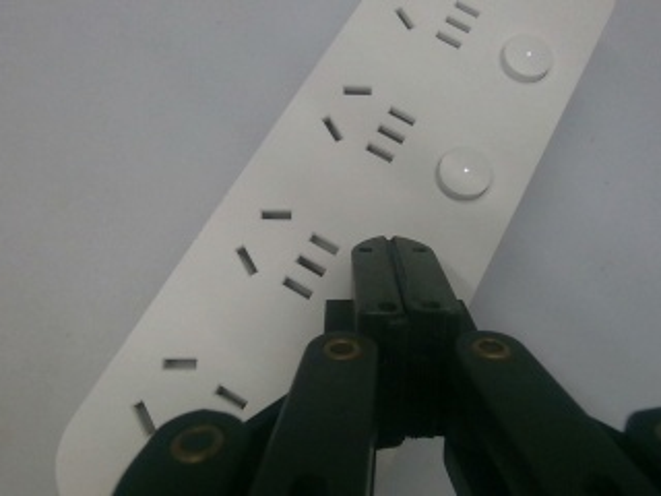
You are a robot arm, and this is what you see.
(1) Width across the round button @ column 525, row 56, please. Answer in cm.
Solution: 1.5 centimetres
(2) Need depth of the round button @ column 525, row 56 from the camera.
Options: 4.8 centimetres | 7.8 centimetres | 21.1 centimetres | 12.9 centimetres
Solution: 12.9 centimetres
